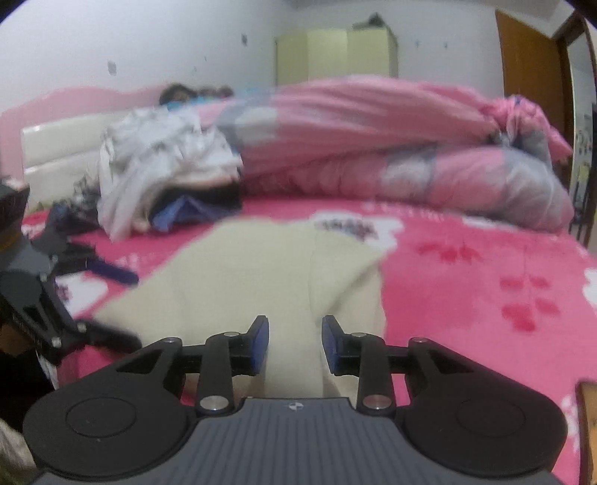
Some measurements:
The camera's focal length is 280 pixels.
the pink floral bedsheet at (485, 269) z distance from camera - 36.7 centimetres
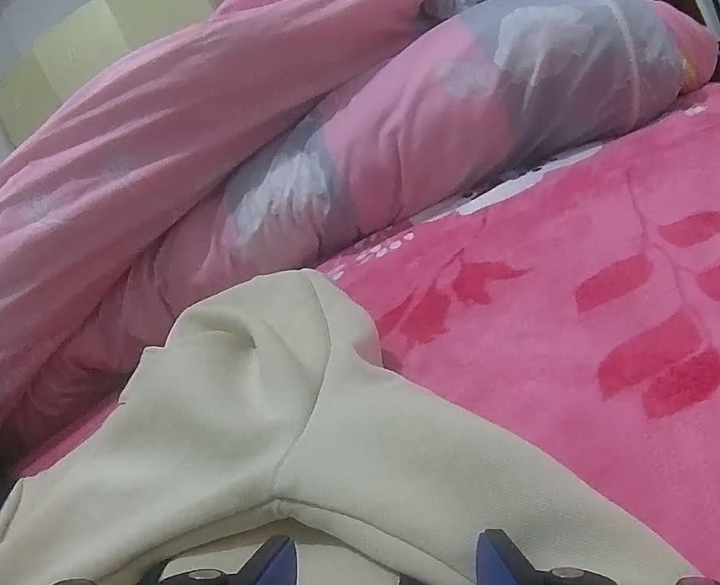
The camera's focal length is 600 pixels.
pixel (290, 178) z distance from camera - 62.6 centimetres
